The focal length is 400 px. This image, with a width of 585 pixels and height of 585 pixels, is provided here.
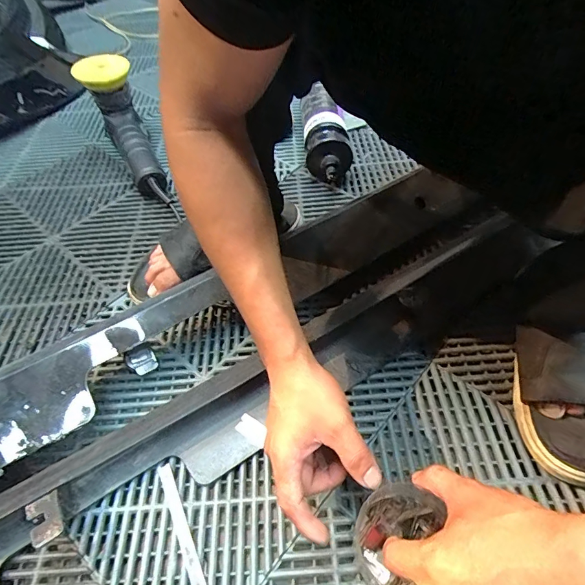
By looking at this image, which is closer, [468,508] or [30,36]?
[468,508]

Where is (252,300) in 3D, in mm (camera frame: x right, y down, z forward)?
(-35, 7, 354)

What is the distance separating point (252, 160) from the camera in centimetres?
36.3

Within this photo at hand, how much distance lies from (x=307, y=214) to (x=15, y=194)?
0.539m

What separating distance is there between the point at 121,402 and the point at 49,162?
1.834 ft

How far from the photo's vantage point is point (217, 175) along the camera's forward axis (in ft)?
1.087

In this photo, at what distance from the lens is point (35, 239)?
2.214 feet

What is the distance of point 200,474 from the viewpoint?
424 millimetres

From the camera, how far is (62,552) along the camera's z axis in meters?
0.394

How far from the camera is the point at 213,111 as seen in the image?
1.023ft

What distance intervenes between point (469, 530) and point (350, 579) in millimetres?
161

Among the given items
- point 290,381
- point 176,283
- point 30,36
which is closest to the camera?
point 290,381

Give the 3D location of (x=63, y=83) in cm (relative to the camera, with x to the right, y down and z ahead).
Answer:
(-48.9, -44.6, 86.1)

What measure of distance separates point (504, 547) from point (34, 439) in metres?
0.426

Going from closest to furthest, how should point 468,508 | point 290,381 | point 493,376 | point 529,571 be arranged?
point 529,571 < point 468,508 < point 290,381 < point 493,376

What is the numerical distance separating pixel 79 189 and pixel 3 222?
0.136 metres

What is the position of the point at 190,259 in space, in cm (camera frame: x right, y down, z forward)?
(-13.7, -4.4, 54.3)

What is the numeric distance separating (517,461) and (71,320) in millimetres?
584

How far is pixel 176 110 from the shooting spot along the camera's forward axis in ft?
1.050

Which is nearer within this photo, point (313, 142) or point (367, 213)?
point (367, 213)

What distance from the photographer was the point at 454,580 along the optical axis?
25.4 centimetres

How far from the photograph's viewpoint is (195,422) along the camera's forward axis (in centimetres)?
46.2

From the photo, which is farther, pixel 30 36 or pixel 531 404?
pixel 30 36
